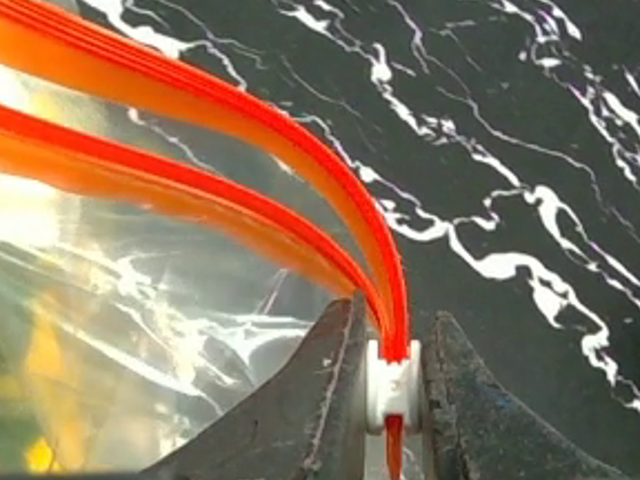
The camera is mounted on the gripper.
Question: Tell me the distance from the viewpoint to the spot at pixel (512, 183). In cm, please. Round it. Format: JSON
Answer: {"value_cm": 40}

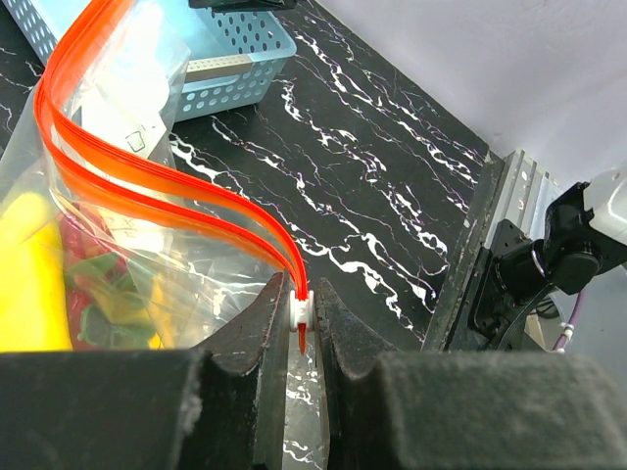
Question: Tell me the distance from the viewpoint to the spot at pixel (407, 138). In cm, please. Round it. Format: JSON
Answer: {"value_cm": 54}

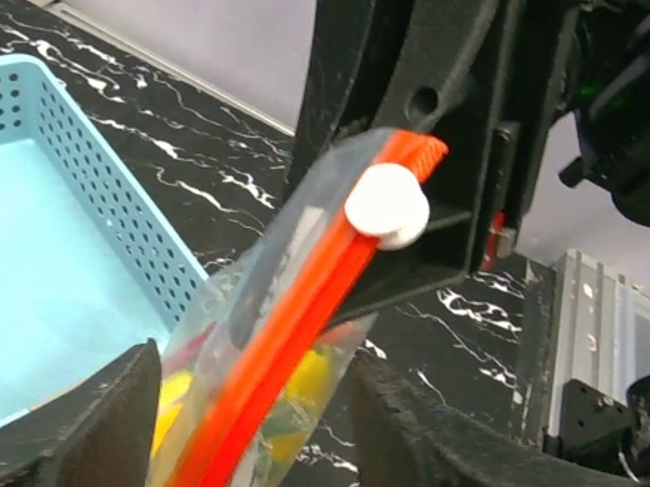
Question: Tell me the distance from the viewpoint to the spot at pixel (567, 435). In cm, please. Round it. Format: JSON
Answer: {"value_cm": 53}

